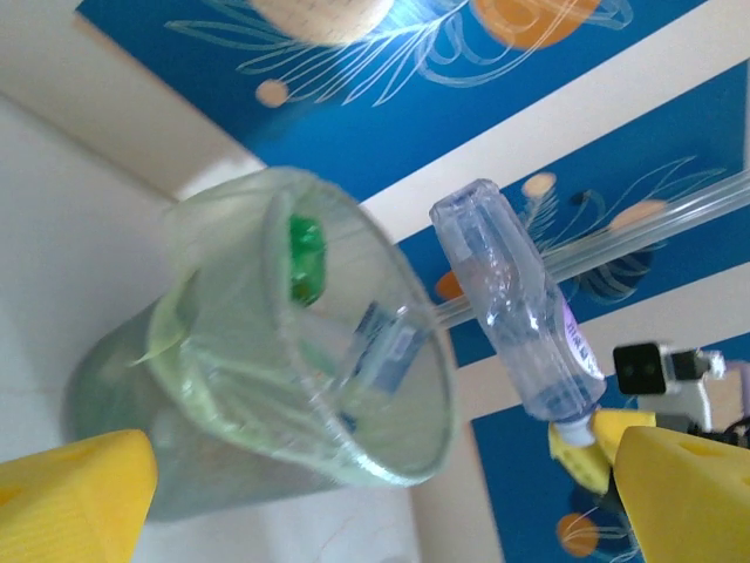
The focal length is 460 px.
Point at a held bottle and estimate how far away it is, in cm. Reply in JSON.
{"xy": [520, 317], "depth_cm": 29.1}
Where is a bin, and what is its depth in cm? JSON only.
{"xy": [236, 387], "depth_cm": 28.8}
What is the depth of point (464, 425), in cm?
92.0
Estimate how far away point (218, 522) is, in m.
0.50
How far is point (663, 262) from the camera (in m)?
0.83
